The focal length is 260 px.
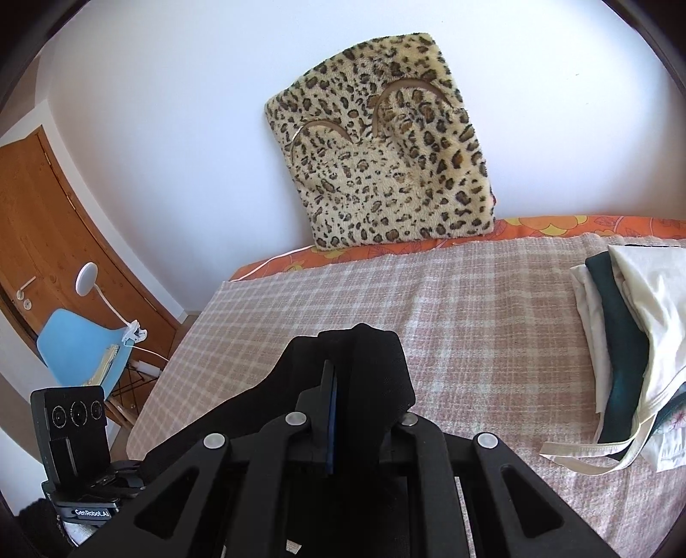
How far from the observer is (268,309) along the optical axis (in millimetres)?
494

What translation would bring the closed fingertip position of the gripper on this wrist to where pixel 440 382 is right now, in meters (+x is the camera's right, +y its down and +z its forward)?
(0.095, 0.048, 0.116)

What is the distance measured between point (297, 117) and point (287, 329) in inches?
15.41

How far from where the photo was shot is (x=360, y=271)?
442 mm

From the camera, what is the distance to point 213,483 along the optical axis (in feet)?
0.164

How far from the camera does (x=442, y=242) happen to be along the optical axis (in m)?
0.407

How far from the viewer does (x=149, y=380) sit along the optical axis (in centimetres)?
89.3

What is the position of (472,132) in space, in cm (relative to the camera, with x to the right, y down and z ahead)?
(18.5, -24.1, 29.7)

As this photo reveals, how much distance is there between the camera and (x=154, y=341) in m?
1.383

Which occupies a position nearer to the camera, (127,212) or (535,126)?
(535,126)

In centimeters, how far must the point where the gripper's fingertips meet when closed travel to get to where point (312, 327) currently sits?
27.1

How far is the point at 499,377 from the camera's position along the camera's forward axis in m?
0.216

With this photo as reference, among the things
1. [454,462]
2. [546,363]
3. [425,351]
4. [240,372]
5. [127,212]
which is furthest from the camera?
[127,212]

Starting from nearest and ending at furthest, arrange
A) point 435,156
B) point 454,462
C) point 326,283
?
point 454,462 < point 435,156 < point 326,283

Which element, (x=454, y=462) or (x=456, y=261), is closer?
(x=454, y=462)

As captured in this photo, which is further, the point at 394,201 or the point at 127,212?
the point at 127,212

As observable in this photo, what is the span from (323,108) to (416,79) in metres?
0.177

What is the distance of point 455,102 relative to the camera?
0.274 meters

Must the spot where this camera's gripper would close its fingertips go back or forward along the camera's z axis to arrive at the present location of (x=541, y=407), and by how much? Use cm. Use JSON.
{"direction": "forward", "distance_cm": 4.3}

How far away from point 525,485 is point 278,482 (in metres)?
0.066

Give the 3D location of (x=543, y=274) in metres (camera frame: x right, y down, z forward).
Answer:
(0.248, -0.030, 0.262)

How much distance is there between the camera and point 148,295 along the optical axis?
4.674ft

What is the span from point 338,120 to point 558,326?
1.482ft

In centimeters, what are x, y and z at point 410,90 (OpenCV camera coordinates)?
(9.6, -30.6, 29.2)

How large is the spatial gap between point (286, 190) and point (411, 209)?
342mm

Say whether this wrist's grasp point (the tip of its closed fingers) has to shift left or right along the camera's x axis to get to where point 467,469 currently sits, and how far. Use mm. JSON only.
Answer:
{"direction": "right", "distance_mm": 35}

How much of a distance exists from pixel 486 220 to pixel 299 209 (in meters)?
0.452
